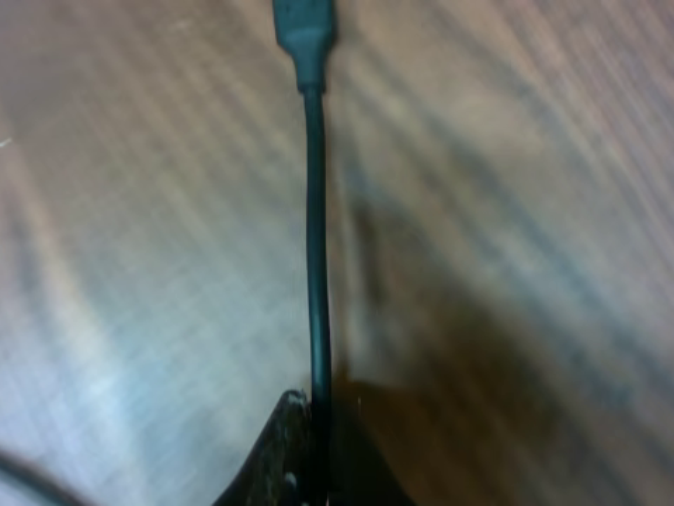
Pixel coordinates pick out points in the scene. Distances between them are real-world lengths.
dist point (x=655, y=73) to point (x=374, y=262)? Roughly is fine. 7 centimeters.
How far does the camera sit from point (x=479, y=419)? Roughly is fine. 10 centimeters.
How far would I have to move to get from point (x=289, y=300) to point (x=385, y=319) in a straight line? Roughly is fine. 2 centimeters.
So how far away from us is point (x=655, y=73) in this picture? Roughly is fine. 10 centimeters.
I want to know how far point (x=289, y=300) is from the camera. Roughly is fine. 11 centimeters.
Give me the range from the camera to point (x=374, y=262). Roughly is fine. 11 centimeters.
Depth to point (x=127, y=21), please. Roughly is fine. 12 centimeters.
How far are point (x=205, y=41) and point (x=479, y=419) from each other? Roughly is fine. 11 centimeters.
